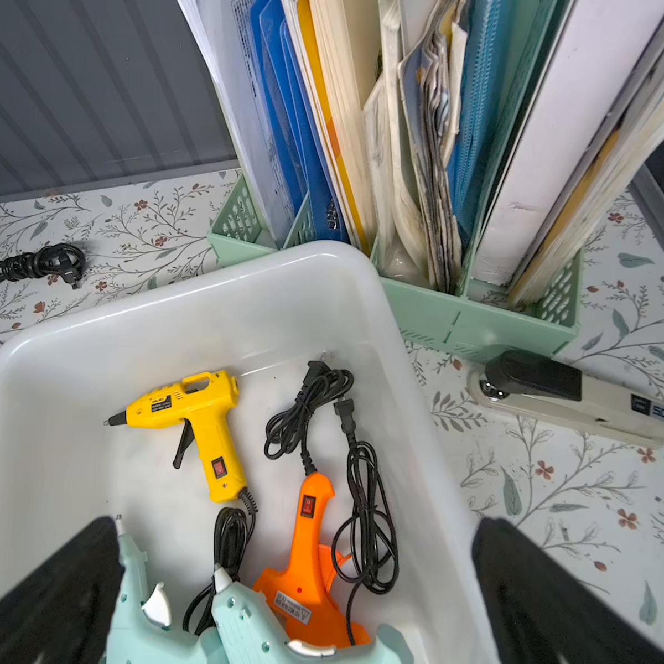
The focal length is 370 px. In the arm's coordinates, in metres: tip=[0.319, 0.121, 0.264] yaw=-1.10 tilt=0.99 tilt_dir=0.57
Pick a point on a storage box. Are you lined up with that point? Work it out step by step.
Storage box: at (251, 319)
Spot straight below the gripper: (347, 549)
Error right in the picture ≈ -0.074 m
Error up in the picture ≈ 0.166 m
Picture right, in the arm's axes = (cos(yaw), sin(yaw)) = (cos(-1.10), sin(-1.10)) = (0.454, -0.891)
Picture up, in the arm's axes = (-sin(yaw), cos(yaw)) = (0.891, 0.454)
Move = error right · picture right + error up · picture up = -0.074 · (0.454, -0.891) + 0.166 · (0.891, 0.454) = (0.114, 0.141) m
New position = tip + move = (0.319, 0.121) + (0.114, 0.141) = (0.433, 0.262) m
Length of the move = √(0.114² + 0.141²) = 0.181 m
Lined up (within 0.02 m)? 0.181 ≥ 0.02, so no
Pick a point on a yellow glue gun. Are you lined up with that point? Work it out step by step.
Yellow glue gun: at (196, 402)
Spot straight below the gripper: (347, 549)
Error right in the picture ≈ -0.134 m
Error up in the picture ≈ 0.111 m
Picture right, in the arm's axes = (cos(yaw), sin(yaw)) = (cos(-1.10), sin(-1.10)) = (0.454, -0.891)
Picture up, in the arm's axes = (-sin(yaw), cos(yaw)) = (0.891, 0.454)
Move = error right · picture right + error up · picture up = -0.134 · (0.454, -0.891) + 0.111 · (0.891, 0.454) = (0.038, 0.170) m
New position = tip + move = (0.319, 0.121) + (0.038, 0.170) = (0.357, 0.291) m
Length of the move = √(0.038² + 0.170²) = 0.174 m
Lined up (within 0.02 m)? 0.174 ≥ 0.02, so no
